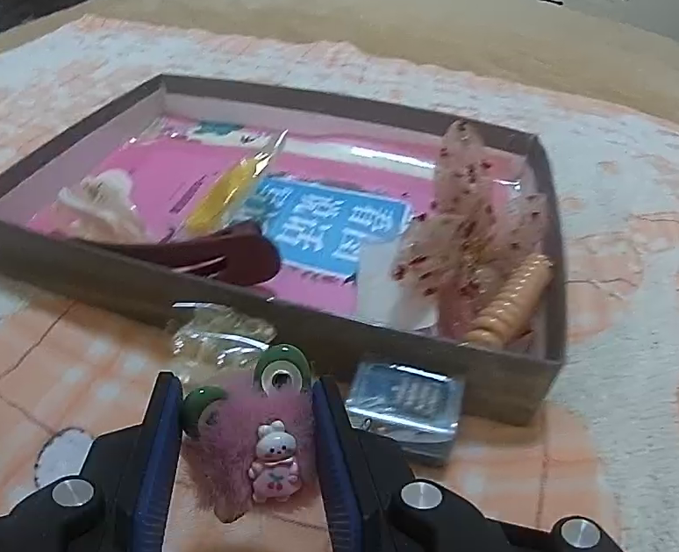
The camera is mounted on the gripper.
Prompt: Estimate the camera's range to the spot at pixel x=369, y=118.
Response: 38.7 centimeters

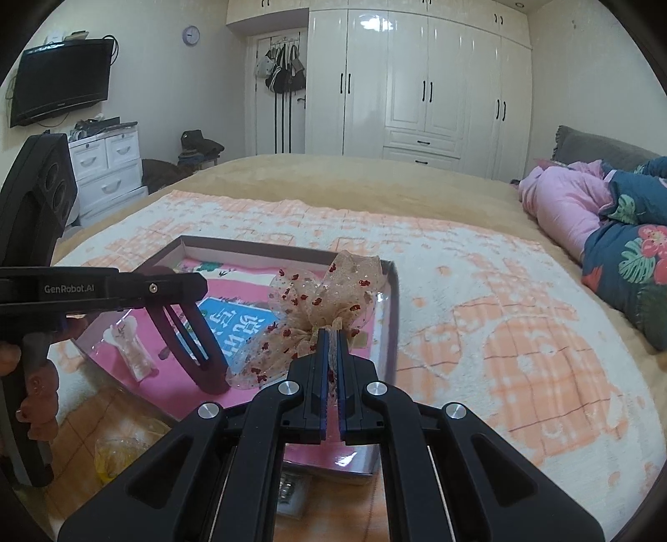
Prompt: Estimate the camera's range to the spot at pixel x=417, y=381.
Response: 19.1 centimeters

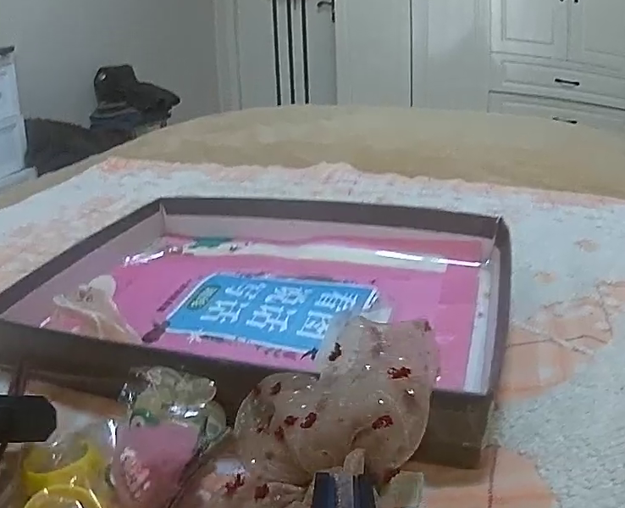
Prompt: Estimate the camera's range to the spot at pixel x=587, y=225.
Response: 46.8 centimeters

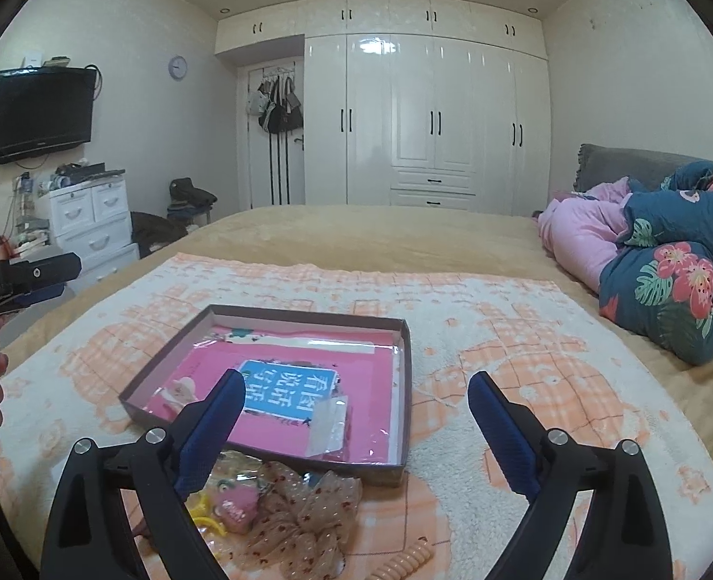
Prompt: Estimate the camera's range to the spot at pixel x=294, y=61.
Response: 249.8 centimeters

